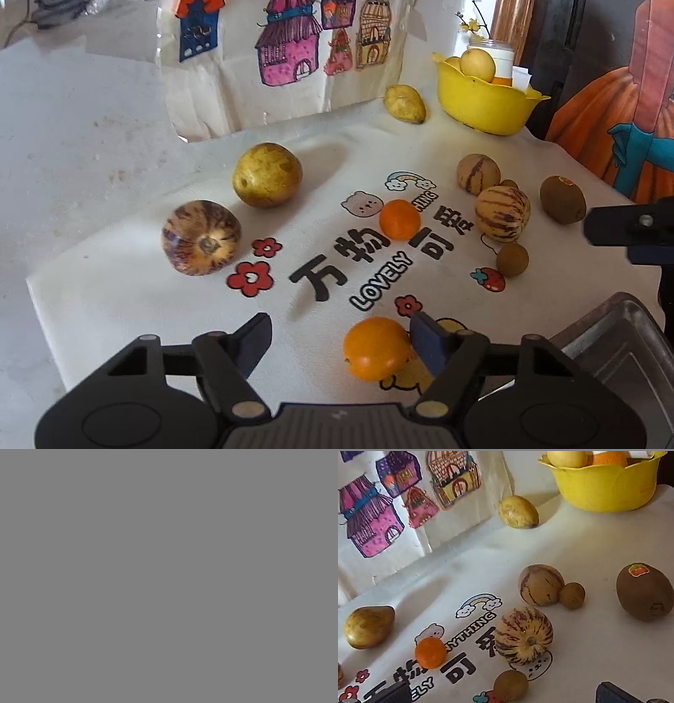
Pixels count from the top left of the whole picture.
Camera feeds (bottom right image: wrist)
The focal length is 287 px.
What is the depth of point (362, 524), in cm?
34.9
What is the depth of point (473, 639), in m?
0.314
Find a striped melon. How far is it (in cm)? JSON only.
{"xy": [524, 636], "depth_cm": 24.2}
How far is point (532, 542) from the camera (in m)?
0.428
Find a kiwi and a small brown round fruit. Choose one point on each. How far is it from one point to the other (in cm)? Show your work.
Kiwi: at (645, 591), depth: about 23.8 cm
Small brown round fruit: at (511, 686), depth: about 23.4 cm
Offset in the image plane: about 14.7 cm
Depth offset = 23.8 - 23.4 = 0.4 cm
Distance = sqrt(offset in the image plane^2 + depth offset^2) = sqrt(14.7^2 + 0.4^2) = 14.7 cm
